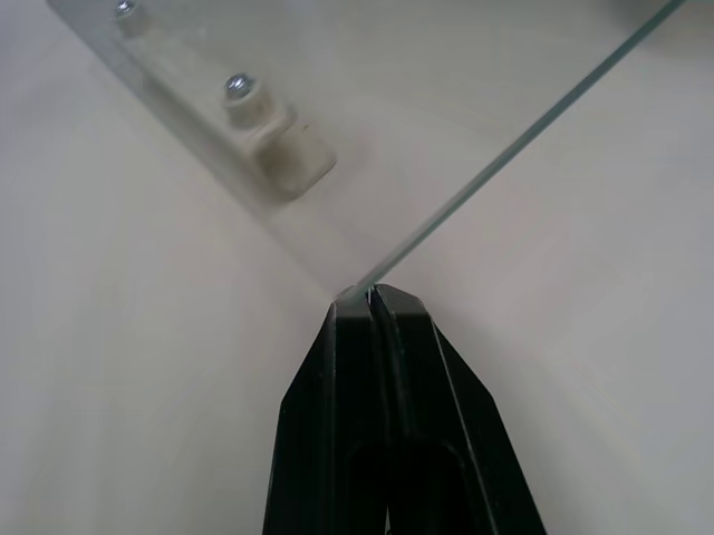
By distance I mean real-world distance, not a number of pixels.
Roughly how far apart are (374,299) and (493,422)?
3.1 centimetres

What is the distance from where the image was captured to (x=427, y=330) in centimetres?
7.3

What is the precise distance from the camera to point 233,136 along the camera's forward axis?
11.4 centimetres

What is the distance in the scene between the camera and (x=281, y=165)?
121mm

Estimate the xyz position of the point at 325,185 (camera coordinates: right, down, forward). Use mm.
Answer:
(-7, -23, 126)

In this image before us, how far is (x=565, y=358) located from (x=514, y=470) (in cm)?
4.5

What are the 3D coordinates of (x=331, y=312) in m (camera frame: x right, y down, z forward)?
(-0.003, 0.008, 0.080)

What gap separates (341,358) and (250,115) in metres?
0.072

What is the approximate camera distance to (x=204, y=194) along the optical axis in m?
0.142

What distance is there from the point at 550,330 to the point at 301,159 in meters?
0.077

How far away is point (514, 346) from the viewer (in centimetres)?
9.5

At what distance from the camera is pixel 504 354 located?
0.095 m

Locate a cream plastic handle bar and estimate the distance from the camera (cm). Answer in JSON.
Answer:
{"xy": [285, 156], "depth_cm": 12.1}

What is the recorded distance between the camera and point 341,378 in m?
0.064

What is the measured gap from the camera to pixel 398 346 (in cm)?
6.8

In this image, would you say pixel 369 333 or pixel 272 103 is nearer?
pixel 369 333

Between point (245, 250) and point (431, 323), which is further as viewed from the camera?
point (245, 250)
